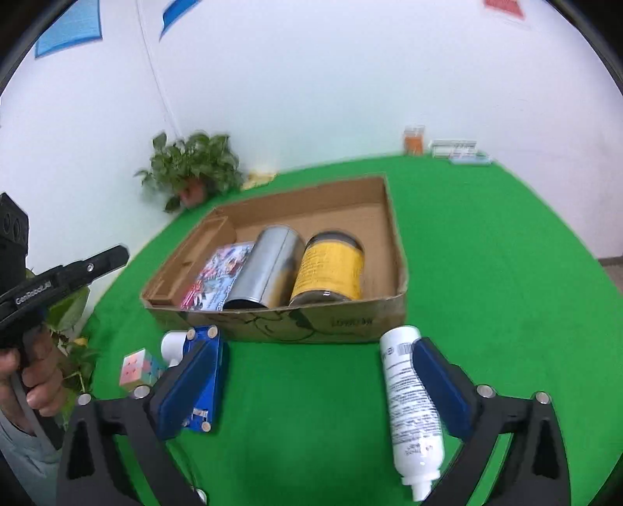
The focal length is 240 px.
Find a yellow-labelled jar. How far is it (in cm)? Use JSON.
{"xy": [330, 269], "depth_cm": 26.2}
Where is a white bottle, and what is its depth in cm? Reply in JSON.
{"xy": [412, 405], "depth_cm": 17.2}
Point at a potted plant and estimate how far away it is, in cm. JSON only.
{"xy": [194, 167], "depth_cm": 78.2}
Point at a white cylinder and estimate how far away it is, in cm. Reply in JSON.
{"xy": [173, 346], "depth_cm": 27.6}
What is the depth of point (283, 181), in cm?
87.8
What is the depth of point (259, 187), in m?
0.907
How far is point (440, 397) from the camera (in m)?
0.073
